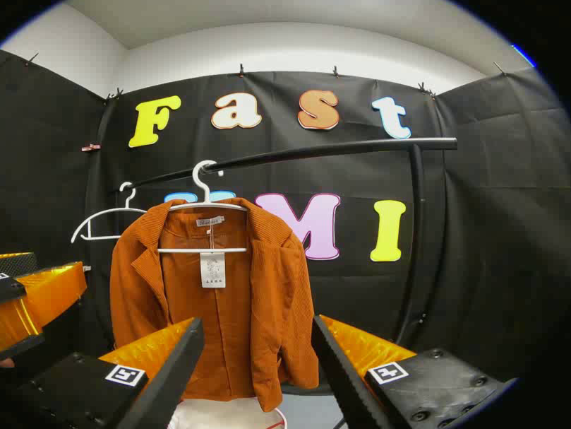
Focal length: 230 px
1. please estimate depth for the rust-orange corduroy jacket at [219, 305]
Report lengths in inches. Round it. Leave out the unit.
18
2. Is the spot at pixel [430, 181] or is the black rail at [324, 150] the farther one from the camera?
spot at pixel [430, 181]
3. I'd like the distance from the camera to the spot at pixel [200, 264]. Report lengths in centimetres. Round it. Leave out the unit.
44
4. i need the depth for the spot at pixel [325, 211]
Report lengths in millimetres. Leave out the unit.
995
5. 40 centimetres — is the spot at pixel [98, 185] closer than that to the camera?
No
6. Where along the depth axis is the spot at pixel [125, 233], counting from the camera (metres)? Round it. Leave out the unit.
0.36
